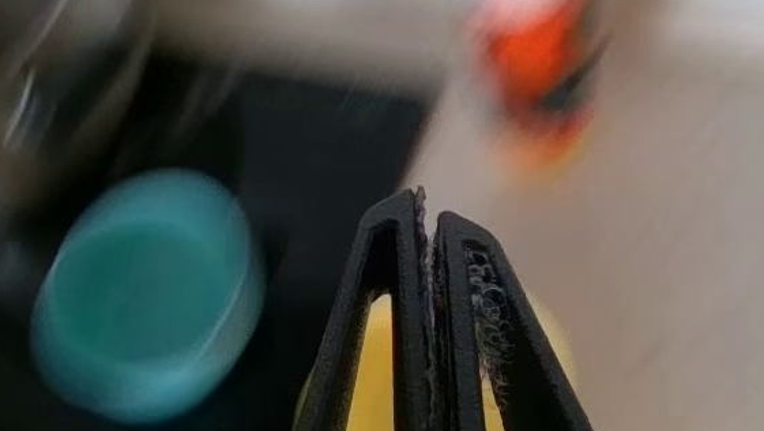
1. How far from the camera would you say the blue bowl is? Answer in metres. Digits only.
0.487
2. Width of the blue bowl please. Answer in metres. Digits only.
0.119
